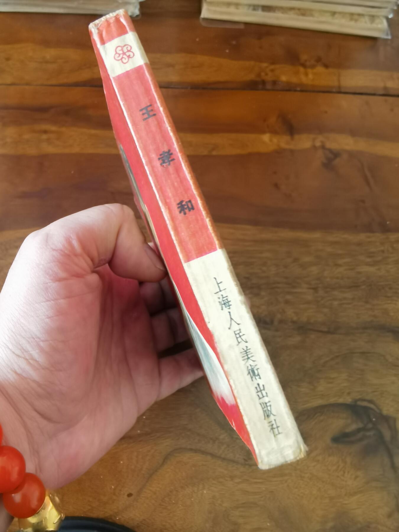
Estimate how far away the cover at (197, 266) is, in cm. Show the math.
Edge pixels: (95, 19), (276, 465)
Actual size: about 17.8 cm
Size in pixels = sqrt((276 - 95)^2 + (465 - 19)^2) = 481 px
Focal length: about 410 px
Distance from the camera = focal length * actual size / size in pixels = 410 * 17.8 / 481 = 15.2 cm
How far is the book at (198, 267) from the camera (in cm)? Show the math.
Edge pixels: (95, 19), (278, 464)
Actual size: about 17.8 cm
Size in pixels = sqrt((278 - 95)^2 + (464 - 19)^2) = 481 px
Distance from the camera = focal length * actual size / size in pixels = 410 * 17.8 / 481 = 15.2 cm
